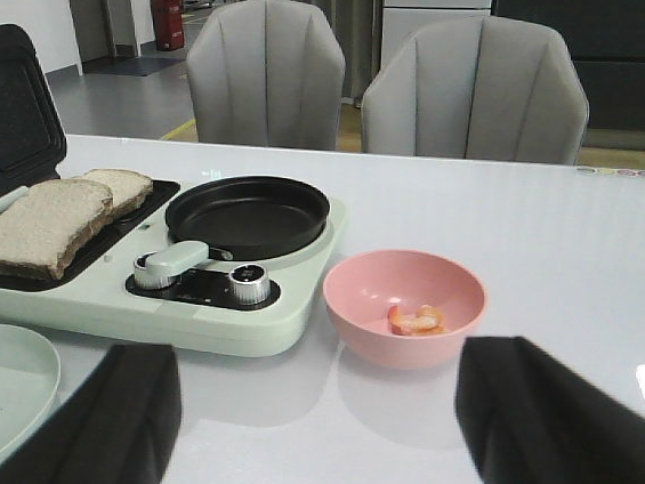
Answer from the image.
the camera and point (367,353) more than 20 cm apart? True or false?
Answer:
true
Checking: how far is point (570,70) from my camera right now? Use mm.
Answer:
1179 mm
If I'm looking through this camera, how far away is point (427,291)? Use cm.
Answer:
51.4 cm
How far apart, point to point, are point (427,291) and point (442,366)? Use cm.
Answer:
7.3 cm
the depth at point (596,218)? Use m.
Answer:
0.718 m
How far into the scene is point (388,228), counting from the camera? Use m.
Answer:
0.692 m
